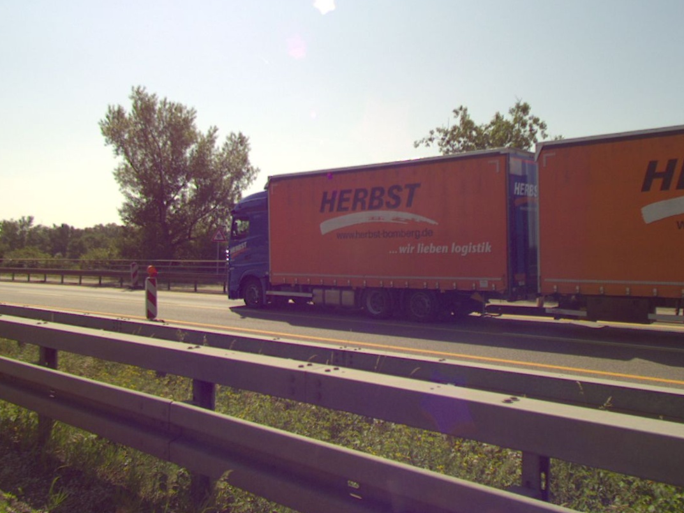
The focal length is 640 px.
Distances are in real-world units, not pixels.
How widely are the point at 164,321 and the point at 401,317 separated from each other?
6946 millimetres

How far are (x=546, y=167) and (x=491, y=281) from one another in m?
2.75

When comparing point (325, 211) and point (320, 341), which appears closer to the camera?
point (320, 341)

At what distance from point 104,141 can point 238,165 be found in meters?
10.0

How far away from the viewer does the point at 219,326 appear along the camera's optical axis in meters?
17.0

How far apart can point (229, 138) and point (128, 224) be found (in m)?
8.64

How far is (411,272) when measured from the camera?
1586 centimetres

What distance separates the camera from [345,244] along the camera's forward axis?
56.7ft

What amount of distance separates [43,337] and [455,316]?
890 centimetres

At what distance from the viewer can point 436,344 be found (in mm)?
12943

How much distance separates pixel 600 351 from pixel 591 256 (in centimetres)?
350

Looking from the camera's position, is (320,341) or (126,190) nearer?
(320,341)

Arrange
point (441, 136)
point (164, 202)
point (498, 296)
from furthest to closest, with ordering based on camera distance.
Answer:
point (164, 202) > point (441, 136) > point (498, 296)

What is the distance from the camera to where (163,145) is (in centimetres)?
4359

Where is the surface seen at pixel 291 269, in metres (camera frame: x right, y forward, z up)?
(-1.47, 18.67, -0.38)

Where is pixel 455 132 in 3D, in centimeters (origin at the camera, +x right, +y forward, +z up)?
(473, 2648, 505)

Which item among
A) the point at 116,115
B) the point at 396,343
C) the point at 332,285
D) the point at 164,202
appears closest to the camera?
the point at 396,343

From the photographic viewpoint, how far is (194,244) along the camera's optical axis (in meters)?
42.1

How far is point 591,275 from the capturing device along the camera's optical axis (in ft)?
48.1

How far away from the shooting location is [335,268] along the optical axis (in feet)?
57.5

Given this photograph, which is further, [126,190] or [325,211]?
[126,190]

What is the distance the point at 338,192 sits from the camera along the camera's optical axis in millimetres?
17389

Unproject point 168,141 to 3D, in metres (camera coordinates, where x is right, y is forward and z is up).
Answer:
(-10.76, 39.21, 6.95)
